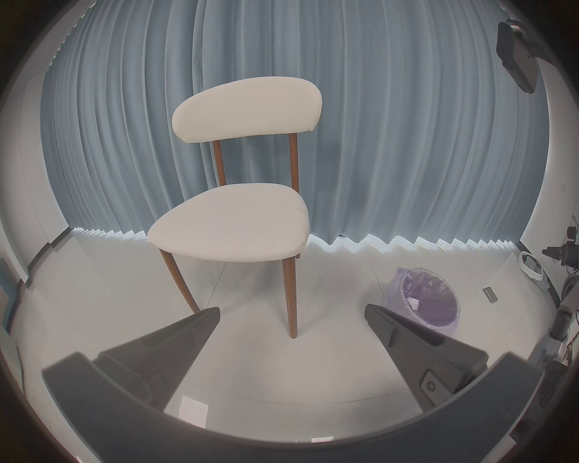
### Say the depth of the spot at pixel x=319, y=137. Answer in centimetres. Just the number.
65.0

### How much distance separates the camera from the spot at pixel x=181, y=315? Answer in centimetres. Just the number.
54.1

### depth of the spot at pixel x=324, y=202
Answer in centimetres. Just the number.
80.7

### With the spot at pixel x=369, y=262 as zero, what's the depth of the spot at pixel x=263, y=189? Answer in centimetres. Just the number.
-31.5

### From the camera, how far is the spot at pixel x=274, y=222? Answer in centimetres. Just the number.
32.8

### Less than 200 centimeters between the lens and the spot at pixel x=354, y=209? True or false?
True

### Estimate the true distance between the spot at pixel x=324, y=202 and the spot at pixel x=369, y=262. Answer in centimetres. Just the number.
42.1

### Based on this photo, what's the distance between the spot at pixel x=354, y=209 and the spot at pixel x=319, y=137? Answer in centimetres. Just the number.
41.5

